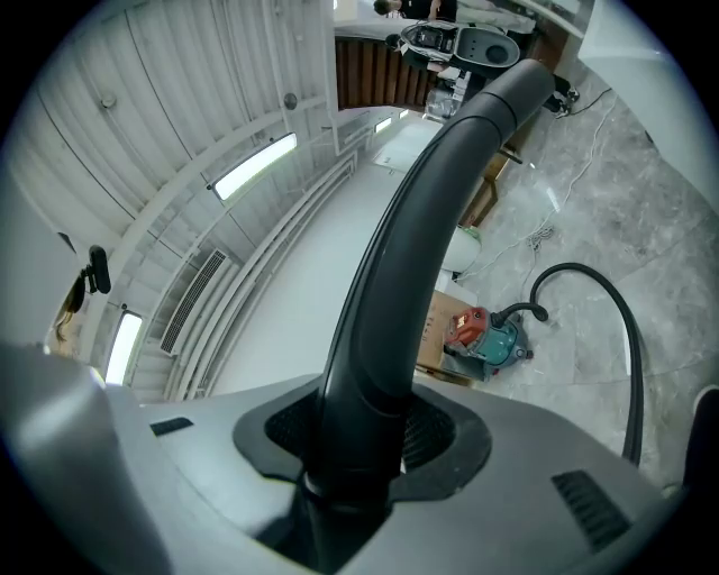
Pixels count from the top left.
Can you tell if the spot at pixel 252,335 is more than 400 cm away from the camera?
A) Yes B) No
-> B)
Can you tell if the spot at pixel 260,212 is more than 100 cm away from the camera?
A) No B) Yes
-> B)
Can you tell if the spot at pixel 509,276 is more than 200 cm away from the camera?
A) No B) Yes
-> A)
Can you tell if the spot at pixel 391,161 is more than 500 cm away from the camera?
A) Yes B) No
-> B)
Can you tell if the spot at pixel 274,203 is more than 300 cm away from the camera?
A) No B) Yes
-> A)
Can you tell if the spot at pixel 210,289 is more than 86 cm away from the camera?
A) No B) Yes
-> B)
